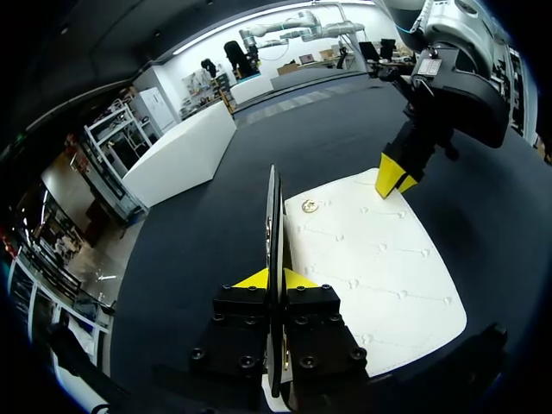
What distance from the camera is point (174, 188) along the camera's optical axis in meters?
0.482

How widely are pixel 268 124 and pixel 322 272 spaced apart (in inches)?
23.65

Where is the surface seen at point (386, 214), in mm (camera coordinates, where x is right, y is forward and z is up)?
(111, 159, -9)

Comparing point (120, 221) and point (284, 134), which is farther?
point (120, 221)

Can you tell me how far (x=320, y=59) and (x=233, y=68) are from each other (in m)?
2.083

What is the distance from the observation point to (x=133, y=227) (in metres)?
2.379

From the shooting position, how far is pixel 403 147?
0.140 m

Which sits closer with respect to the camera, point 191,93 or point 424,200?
point 424,200

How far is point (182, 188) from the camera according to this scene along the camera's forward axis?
0.483 metres

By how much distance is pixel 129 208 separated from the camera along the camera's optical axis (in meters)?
2.479

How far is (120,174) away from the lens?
2.186m

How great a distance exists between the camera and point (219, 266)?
0.258 m

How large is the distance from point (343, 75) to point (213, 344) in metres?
1.412

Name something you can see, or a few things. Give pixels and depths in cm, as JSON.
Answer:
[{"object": "gold stud", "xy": [309, 206], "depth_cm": 20.7}]

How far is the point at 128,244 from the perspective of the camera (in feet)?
6.713

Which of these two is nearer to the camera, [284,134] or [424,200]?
[424,200]

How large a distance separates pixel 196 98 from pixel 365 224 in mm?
5461

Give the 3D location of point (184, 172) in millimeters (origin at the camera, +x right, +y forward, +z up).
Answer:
(-249, 448, 92)
